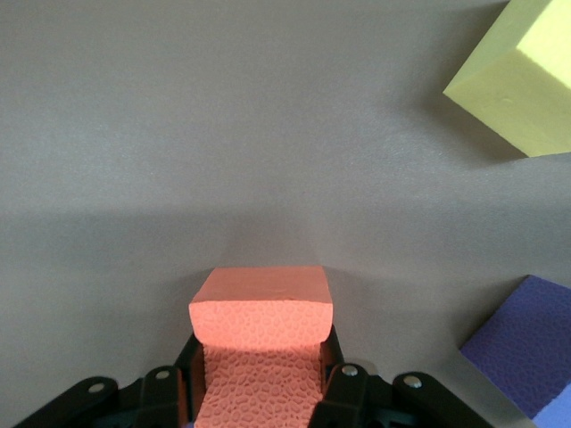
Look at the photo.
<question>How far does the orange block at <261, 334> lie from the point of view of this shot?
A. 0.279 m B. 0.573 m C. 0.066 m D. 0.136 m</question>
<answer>D.</answer>
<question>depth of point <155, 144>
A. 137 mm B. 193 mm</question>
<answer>B.</answer>
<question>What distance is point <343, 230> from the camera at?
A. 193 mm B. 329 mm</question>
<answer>A.</answer>
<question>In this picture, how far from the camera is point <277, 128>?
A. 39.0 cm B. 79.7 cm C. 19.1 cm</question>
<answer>C.</answer>
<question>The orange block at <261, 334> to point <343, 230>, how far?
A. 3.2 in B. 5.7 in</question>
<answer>A.</answer>
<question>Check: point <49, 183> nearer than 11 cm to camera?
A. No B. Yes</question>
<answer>A.</answer>
